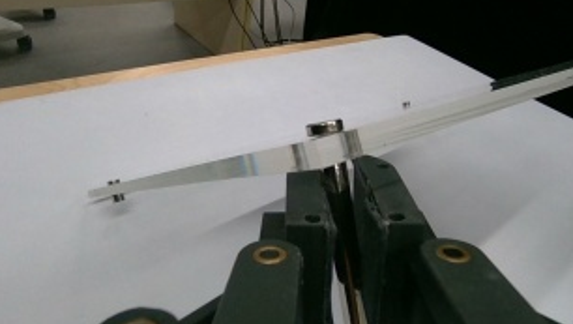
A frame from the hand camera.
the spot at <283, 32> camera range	1930 mm
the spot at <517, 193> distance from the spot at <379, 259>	340 mm
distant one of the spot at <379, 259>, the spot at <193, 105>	The spot at <193, 105>
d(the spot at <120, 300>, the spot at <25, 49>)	1720 mm
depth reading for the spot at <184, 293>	230 mm
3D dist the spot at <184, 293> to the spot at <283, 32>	1833 mm
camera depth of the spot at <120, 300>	220 mm
